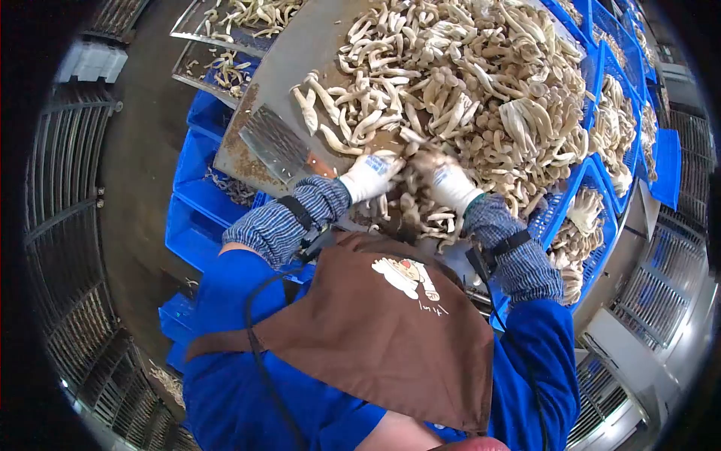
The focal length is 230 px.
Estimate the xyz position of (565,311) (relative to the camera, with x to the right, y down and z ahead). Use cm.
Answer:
(29.3, 13.1, 24.0)

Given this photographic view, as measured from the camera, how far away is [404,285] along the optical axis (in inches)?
12.14

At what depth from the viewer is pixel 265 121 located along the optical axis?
46.4 centimetres

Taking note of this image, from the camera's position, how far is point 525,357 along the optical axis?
22.3cm

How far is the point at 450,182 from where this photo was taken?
43.6cm

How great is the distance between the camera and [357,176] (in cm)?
44.7

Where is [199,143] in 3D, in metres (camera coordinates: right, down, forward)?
(-0.954, -0.450, 0.934)

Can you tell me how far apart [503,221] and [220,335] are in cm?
44.3

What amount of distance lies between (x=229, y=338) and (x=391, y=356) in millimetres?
155

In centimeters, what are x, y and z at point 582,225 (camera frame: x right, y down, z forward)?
(63.3, 0.0, 47.8)

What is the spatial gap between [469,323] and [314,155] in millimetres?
447

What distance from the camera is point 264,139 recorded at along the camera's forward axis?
473 millimetres

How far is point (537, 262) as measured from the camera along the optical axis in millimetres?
308

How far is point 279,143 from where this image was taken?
1.568 feet

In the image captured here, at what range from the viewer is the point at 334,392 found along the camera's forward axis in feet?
0.480

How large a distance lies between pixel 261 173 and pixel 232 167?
8.3 cm

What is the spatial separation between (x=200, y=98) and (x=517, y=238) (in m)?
1.343

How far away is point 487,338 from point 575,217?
0.578 metres
